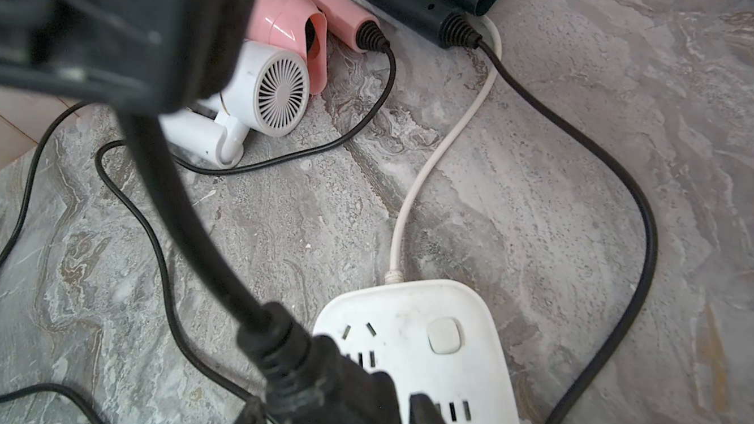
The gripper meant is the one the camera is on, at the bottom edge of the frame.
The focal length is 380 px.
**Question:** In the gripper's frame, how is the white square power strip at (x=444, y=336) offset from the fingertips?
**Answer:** Right: 5.0 cm, down: 5.3 cm, forward: 7.8 cm

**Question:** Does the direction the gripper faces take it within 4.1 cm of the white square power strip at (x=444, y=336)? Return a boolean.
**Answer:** False

